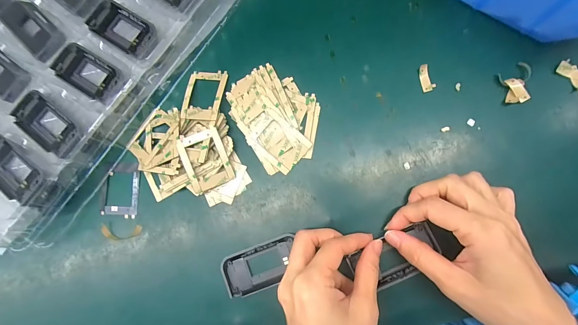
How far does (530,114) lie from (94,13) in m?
0.433

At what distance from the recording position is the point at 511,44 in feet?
0.895

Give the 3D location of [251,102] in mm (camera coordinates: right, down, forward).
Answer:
(-36, -59, 283)

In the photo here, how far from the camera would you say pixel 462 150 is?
266 mm

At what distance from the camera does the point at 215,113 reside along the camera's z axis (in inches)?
11.06

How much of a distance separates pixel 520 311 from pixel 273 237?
0.185 meters

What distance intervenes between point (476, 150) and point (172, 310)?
12.55 inches

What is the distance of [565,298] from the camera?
0.205 metres

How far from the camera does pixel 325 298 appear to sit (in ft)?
0.647

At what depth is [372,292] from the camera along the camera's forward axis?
0.216m

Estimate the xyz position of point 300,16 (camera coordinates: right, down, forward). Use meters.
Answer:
(0.011, -0.150, 0.299)

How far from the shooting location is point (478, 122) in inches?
10.47

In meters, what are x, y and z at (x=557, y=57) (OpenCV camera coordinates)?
(0.243, -0.095, 0.263)

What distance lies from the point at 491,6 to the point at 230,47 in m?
0.251

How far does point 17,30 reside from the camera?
307mm

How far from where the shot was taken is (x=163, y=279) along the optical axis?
279 millimetres

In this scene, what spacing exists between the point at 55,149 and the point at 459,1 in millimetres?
409

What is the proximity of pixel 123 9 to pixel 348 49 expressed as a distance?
227mm
